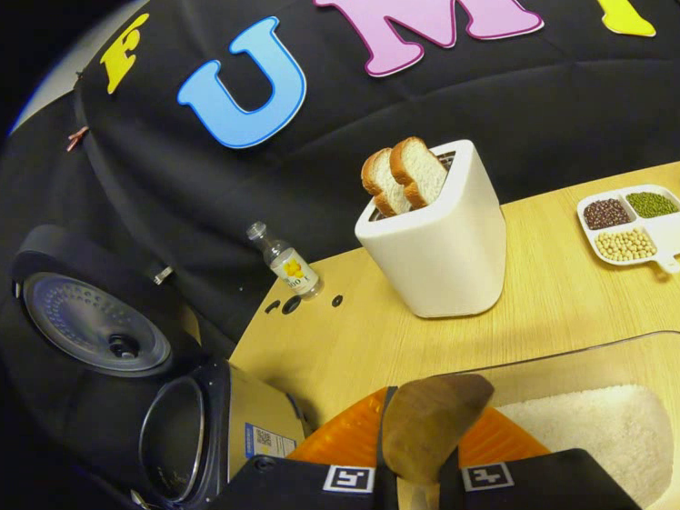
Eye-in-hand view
Does the camera see the white toaster at (x=439, y=245) at a greater distance than the small bottle at (x=285, y=264)?
no
Give me the depth of the surface at (x=529, y=453). [m]
0.057 m
What distance separates the cooker at (x=194, y=418) from the camera? [m]
0.181 m
